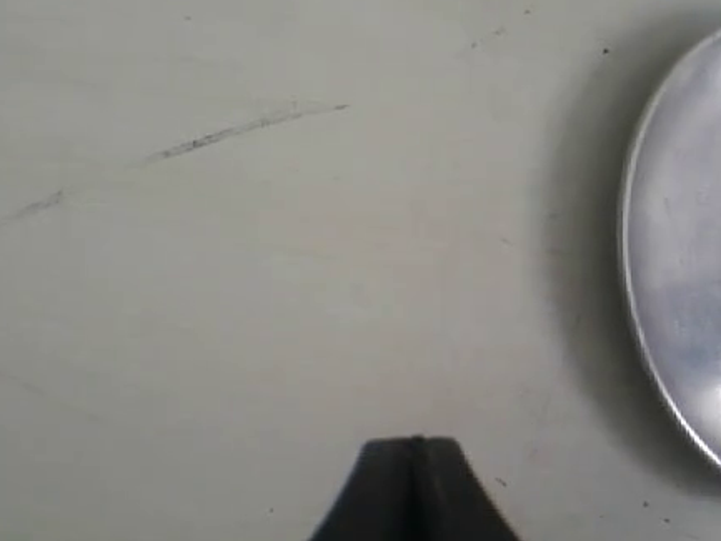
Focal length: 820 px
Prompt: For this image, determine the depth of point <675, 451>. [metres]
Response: roughly 0.306 m

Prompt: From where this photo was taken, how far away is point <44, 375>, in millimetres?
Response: roughly 226 mm

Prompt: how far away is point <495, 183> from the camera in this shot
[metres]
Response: roughly 0.287 m

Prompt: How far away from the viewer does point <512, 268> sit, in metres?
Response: roughly 0.286 m

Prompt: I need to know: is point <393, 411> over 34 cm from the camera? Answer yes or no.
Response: no

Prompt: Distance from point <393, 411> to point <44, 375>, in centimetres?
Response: roughly 10.4 cm

